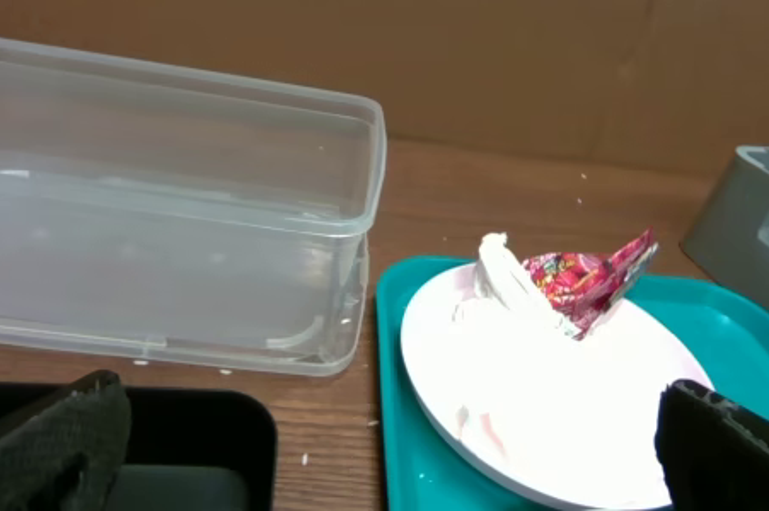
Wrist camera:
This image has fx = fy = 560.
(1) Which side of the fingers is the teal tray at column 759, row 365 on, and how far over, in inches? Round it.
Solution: Right by 10 inches
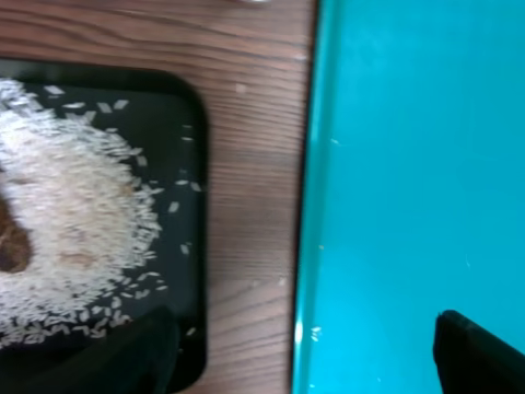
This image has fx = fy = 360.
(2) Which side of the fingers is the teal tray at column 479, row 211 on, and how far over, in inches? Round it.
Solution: Right by 5 inches
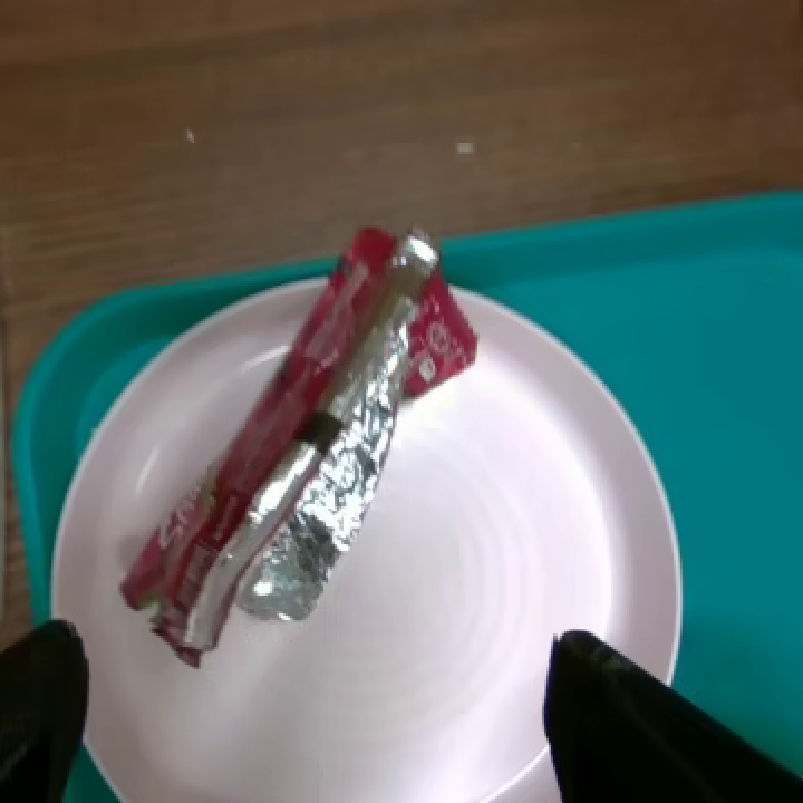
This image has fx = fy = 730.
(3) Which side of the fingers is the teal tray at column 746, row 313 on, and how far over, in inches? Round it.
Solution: Right by 6 inches
